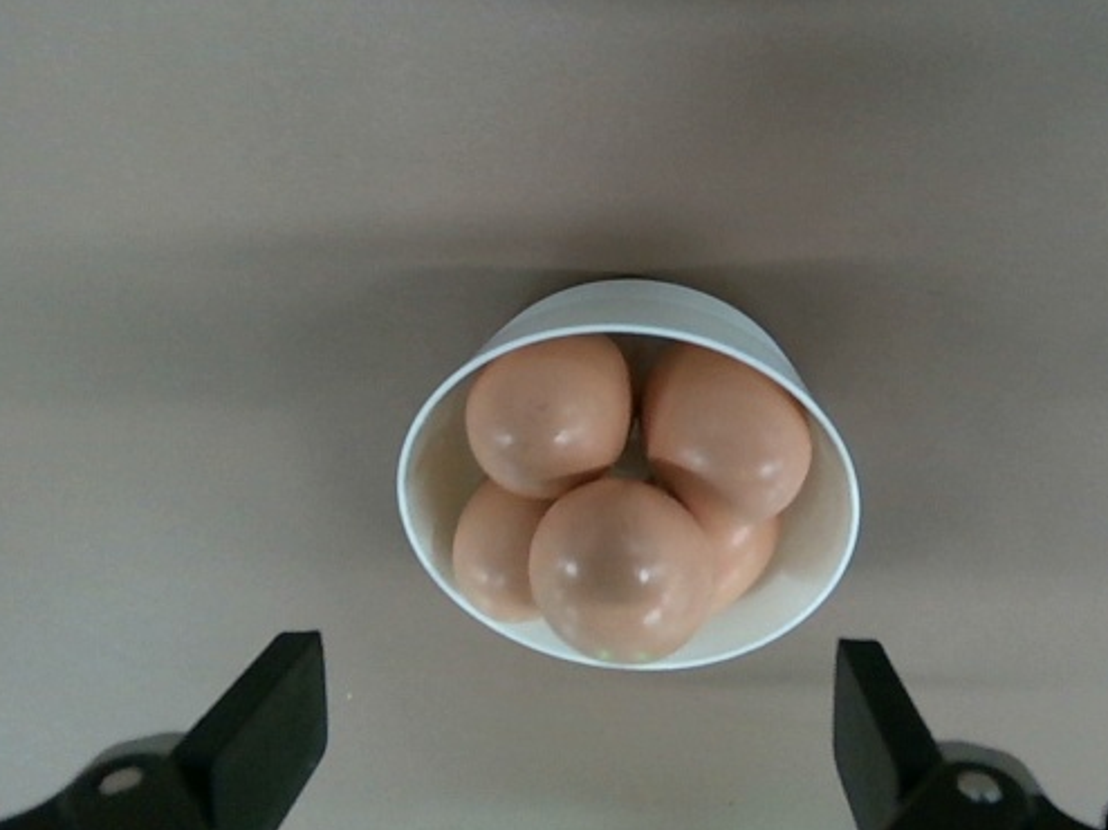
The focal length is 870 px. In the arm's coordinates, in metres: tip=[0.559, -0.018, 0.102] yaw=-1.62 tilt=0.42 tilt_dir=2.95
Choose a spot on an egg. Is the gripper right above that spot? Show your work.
Egg: at (552, 404)
Where the gripper would land: (606, 510)
Gap right in the picture ~ -0.013 m
Gap up in the picture ~ 0.017 m
Picture right, in the arm's axes = (cos(yaw), sin(yaw)) = (cos(-1.62), sin(-1.62)) = (-0.049, -0.999)
Picture up, in the arm's axes = (-sin(yaw), cos(yaw)) = (0.999, -0.049)
Move = gap right * picture right + gap up * picture up = -0.013 * (-0.049, -0.999) + 0.017 * (0.999, -0.049) = (0.018, 0.012) m
Target = tip + move = (0.559, -0.018) + (0.018, 0.012) = (0.577, -0.006) m
Length of the move = sqrt(0.018**2 + 0.012**2) = 0.022 m
Lined up (within 0.02 m)? 0.022 >= 0.02, so no
